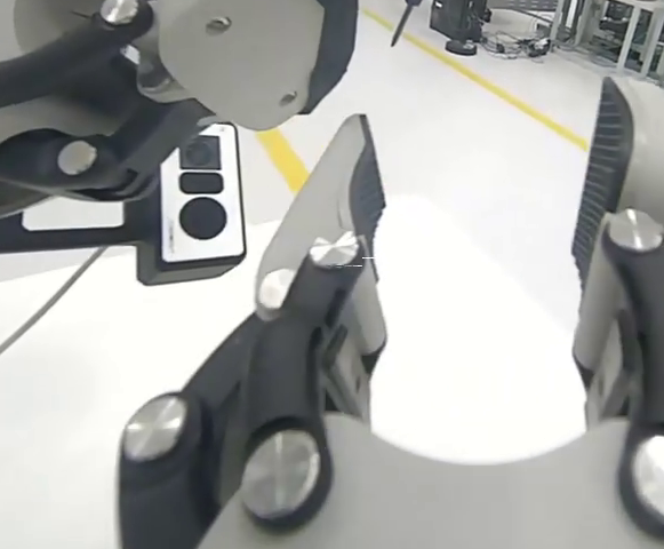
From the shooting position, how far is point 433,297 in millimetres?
614

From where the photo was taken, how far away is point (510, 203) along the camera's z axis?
200.5cm

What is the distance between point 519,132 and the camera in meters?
2.524

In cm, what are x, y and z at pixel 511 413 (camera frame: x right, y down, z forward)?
(17.0, 12.6, 50.5)

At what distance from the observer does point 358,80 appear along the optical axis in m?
2.935

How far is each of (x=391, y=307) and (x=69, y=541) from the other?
294 mm

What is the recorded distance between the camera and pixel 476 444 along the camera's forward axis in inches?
19.14

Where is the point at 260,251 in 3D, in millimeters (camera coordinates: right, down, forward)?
(-78, -35, 665)

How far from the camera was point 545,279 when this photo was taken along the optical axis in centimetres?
167.3

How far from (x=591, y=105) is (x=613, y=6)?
62.71 inches

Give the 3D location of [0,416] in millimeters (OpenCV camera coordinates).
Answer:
(-229, 87, 511)

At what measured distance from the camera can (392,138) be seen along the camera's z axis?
2393 millimetres

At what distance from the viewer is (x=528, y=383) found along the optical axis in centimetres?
52.8

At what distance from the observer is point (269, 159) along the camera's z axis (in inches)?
86.21
